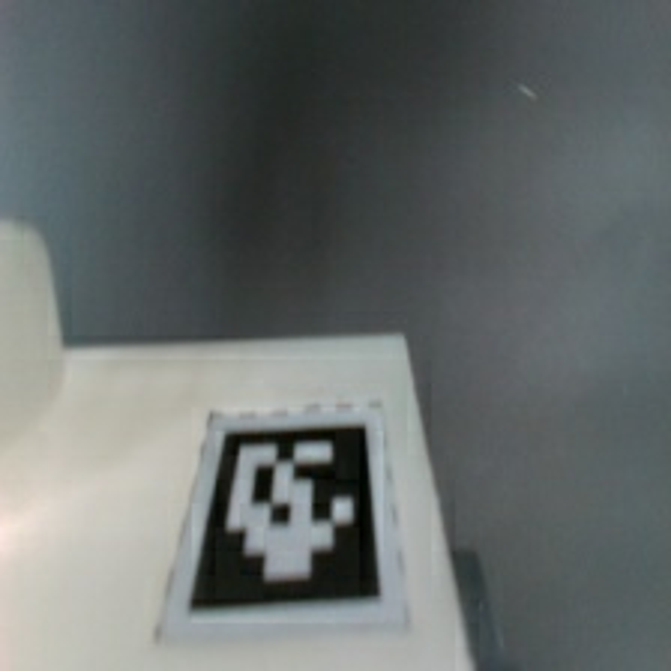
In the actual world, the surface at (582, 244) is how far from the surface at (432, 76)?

roughly 5.2 centimeters

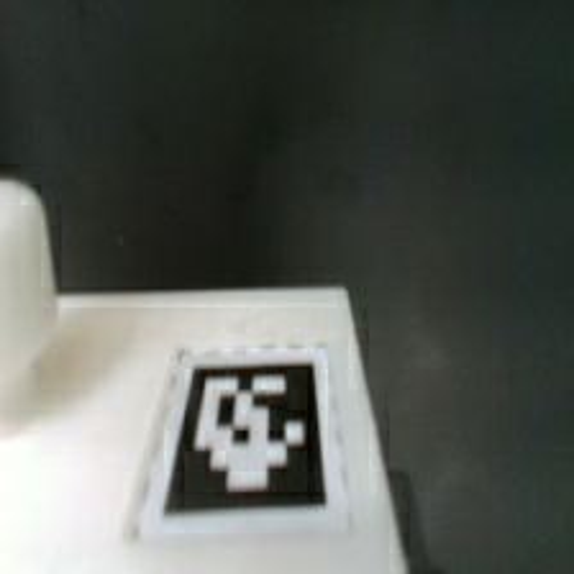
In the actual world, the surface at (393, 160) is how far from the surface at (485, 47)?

roughly 3.2 centimeters

